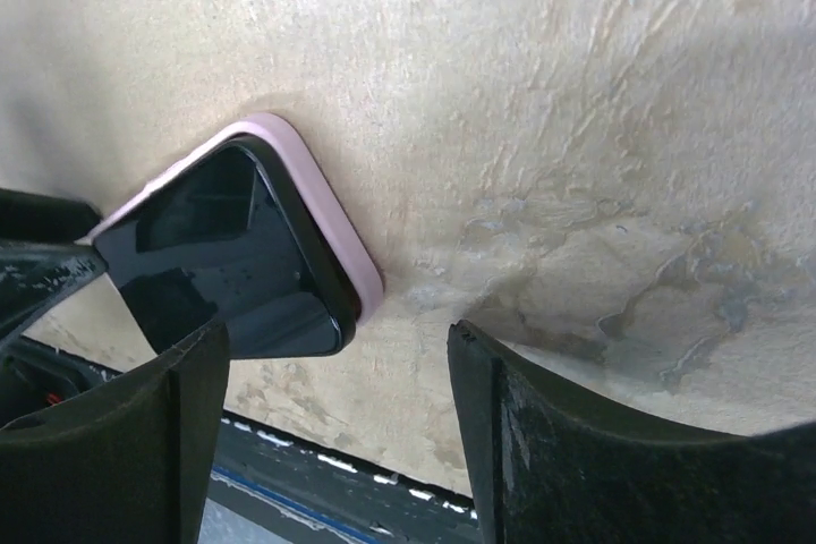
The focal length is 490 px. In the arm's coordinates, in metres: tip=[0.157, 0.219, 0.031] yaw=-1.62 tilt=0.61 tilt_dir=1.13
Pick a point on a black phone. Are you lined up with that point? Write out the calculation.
Black phone: at (217, 254)
Where the gripper would land, going straight down: (356, 311)
Offset right in the image ≈ -0.052 m
Offset up in the image ≈ 0.005 m
Image right, in the arm's axes = (cos(yaw), sin(yaw)) = (cos(-1.62), sin(-1.62)) = (-0.049, -0.999)
Image up, in the arm's axes = (-sin(yaw), cos(yaw)) = (0.999, -0.049)
Move = offset right · image right + offset up · image up = -0.052 · (-0.049, -0.999) + 0.005 · (0.999, -0.049) = (0.008, 0.052) m
Target = tip + move = (0.157, 0.219) + (0.008, 0.052) = (0.165, 0.271) m
Length of the move = √(0.008² + 0.052²) = 0.053 m
Lined up (within 0.02 m)? 0.053 ≥ 0.02, so no
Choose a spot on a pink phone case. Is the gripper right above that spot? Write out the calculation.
Pink phone case: at (263, 125)
Where the gripper would land, going straight down: (356, 311)
Offset right in the image ≈ -0.037 m
Offset up in the image ≈ 0.050 m
Image right, in the arm's axes = (cos(yaw), sin(yaw)) = (cos(-1.62), sin(-1.62)) = (-0.049, -0.999)
Image up, in the arm's axes = (-sin(yaw), cos(yaw)) = (0.999, -0.049)
Move = offset right · image right + offset up · image up = -0.037 · (-0.049, -0.999) + 0.050 · (0.999, -0.049) = (0.052, 0.035) m
Target = tip + move = (0.157, 0.219) + (0.052, 0.035) = (0.209, 0.254) m
Length of the move = √(0.052² + 0.035²) = 0.063 m
Lined up (within 0.02 m)? 0.063 ≥ 0.02, so no
